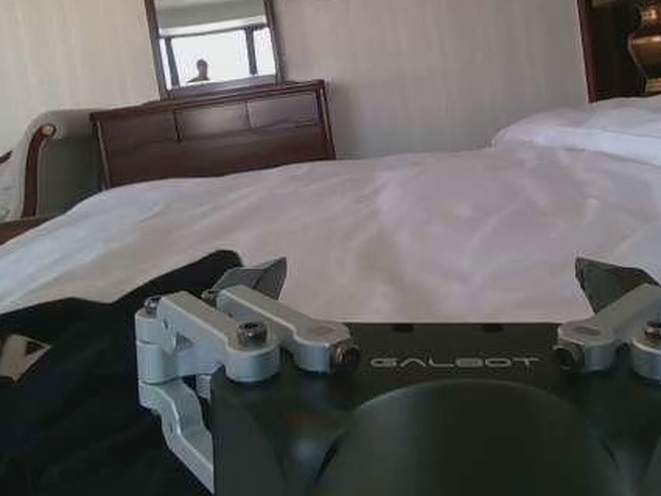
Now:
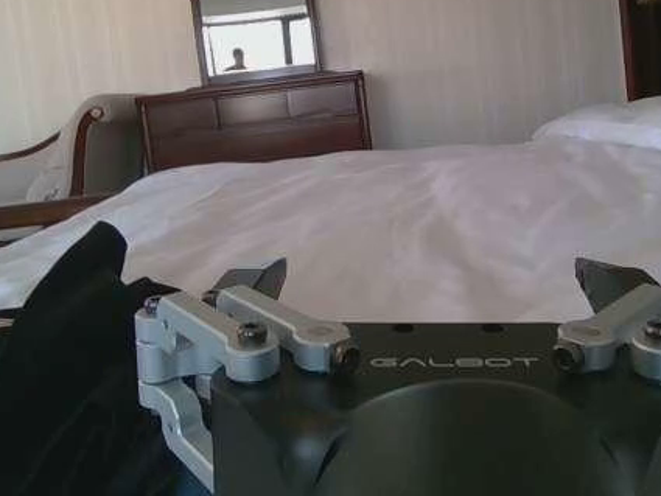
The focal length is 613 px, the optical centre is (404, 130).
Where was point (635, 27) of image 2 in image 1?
[594, 30]
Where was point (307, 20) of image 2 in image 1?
[267, 30]
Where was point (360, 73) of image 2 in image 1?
[321, 83]
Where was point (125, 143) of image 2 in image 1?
[79, 160]
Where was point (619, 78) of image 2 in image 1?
[580, 80]
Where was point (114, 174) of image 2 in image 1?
[68, 193]
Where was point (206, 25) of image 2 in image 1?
[164, 37]
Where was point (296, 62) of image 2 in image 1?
[260, 72]
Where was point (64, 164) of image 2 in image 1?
[15, 183]
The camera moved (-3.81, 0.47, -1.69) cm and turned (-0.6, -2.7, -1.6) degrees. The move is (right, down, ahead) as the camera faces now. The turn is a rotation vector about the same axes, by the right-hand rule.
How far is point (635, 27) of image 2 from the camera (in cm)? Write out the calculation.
In image 1: (594, 30)
Lens distortion: small
With the camera's turn undone = (594, 30) rotated by (0.6, 2.7, 1.6) degrees = (629, 28)
Parallax in x = 629 - 635 = -6 px, too small to triangulate
Estimated depth ~ 346.7 cm
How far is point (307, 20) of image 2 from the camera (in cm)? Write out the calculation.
In image 1: (267, 30)
Lens distortion: small
With the camera's turn undone = (267, 30) rotated by (0.6, 2.7, 1.6) degrees = (300, 21)
Parallax in x = 300 - 307 = -7 px, too small to triangulate
Estimated depth ~ 348.9 cm
